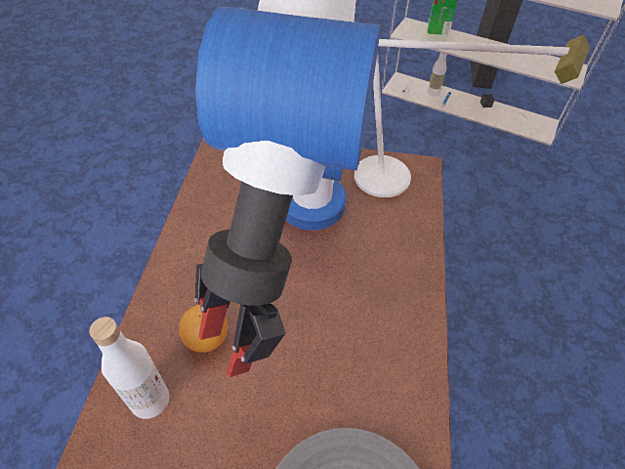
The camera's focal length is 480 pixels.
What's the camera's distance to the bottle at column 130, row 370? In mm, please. roughly 620mm
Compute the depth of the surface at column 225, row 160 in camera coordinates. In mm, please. roughly 378mm
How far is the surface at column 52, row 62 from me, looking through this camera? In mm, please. roughly 2423mm
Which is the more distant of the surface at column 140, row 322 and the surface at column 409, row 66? the surface at column 409, row 66
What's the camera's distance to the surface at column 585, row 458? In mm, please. roughly 1302mm
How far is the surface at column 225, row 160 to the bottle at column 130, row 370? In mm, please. roughly 374mm
